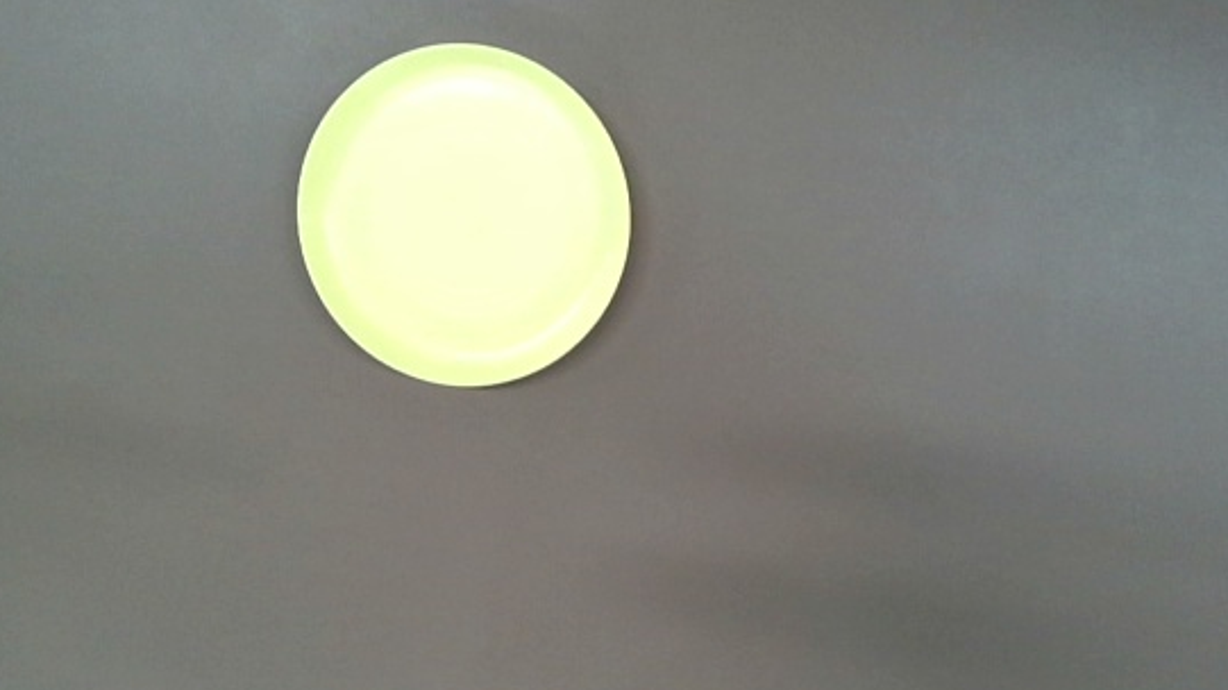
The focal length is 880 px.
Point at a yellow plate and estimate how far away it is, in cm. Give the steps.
Pixel: (461, 184)
Edges: (463, 44), (463, 384)
Size in the image = 384 - 44 = 340 px
Actual size ~ 18.4 cm
Depth = focal length * actual size / size in the image = 880 * 18.4 / 340 = 47.6 cm
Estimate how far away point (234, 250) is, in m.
0.506
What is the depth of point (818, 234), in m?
0.493
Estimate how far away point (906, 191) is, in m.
0.485
